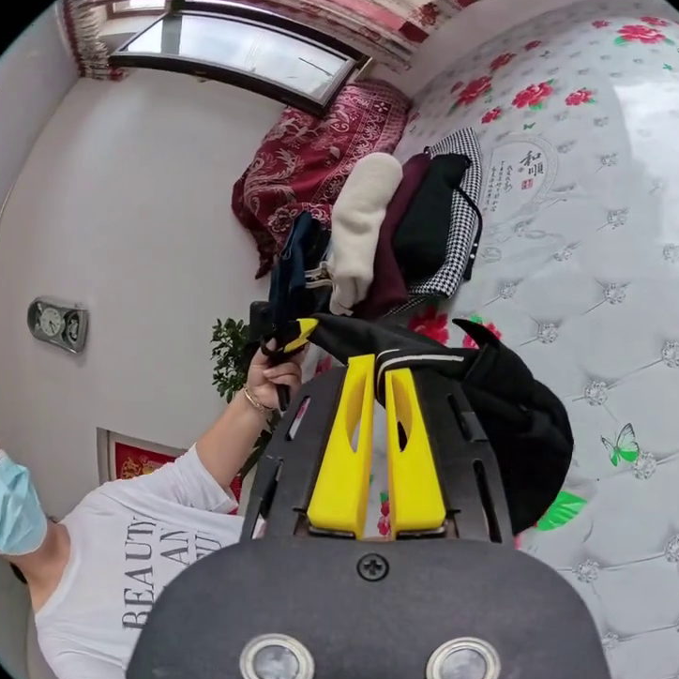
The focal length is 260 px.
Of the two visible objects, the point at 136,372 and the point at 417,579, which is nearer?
the point at 417,579

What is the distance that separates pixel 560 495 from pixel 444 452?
0.289 m

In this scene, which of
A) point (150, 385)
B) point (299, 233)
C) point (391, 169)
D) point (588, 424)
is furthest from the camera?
point (150, 385)

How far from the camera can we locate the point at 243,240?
135.2cm

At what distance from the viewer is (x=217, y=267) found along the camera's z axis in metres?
1.323

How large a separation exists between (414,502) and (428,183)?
581 mm

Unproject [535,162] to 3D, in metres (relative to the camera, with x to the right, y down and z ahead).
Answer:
(0.367, -0.358, 0.356)

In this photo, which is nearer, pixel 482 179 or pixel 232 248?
pixel 482 179

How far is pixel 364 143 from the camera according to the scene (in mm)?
1019

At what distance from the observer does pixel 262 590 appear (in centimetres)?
3.6

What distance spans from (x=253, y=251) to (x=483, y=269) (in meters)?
1.256

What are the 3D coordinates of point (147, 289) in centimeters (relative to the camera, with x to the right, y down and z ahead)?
(-102.8, -28.5, 119.6)

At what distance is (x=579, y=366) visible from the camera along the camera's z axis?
23.1 cm

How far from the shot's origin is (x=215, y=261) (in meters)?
1.316

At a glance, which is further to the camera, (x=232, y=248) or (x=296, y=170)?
(x=232, y=248)

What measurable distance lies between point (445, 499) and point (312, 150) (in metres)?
1.332

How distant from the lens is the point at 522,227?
36.3 cm

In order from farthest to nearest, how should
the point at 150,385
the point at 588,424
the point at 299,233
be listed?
the point at 150,385 → the point at 299,233 → the point at 588,424

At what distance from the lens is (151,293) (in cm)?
120.7

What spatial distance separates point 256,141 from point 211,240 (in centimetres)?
64.8

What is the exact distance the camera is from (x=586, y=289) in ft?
0.797

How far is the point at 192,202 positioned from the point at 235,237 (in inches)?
12.88

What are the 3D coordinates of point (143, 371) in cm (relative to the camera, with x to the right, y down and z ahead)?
(-109.3, 15.4, 123.5)
